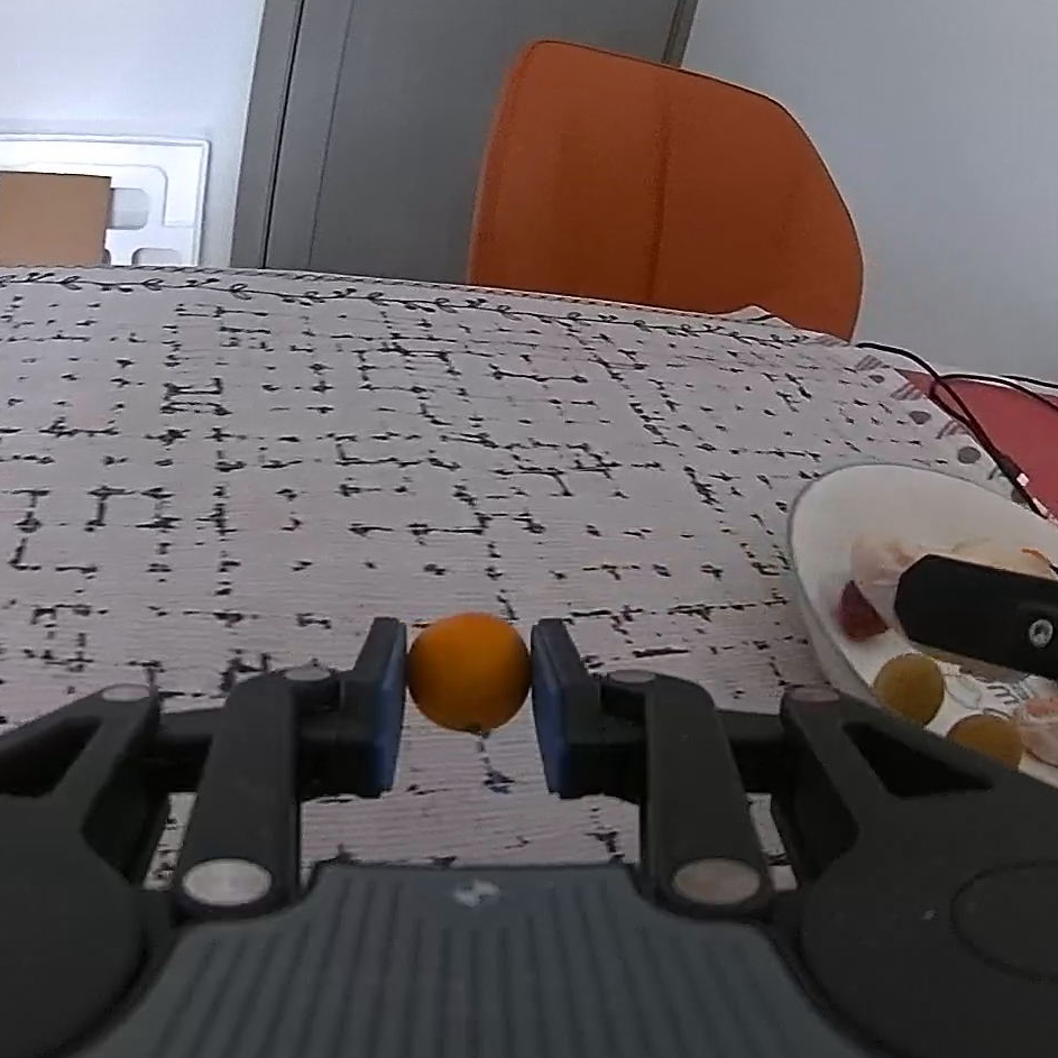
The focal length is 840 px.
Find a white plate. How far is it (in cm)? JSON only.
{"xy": [927, 508], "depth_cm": 32.4}
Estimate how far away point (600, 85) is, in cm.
73.8
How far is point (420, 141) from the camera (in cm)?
160.7
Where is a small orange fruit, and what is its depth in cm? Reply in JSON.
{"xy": [466, 665], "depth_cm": 12.6}
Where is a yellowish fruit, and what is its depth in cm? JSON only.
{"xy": [908, 681], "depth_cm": 23.2}
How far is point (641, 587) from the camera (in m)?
0.28
